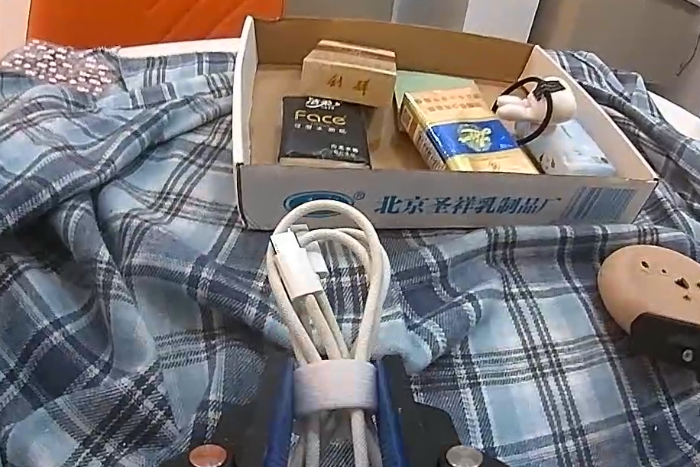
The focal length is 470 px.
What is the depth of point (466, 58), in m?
0.354
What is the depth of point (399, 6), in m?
1.542
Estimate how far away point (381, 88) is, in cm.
26.5
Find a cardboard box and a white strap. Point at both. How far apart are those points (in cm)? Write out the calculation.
Cardboard box: at (400, 193), depth ~ 21.3 cm
White strap: at (328, 386), depth ~ 11.2 cm
Gap in the image plane ~ 6.7 cm
Depth gap = 21.3 - 11.2 = 10.1 cm
Distance = sqrt(gap in the image plane**2 + depth gap**2) = sqrt(6.7**2 + 10.1**2) = 12.1 cm
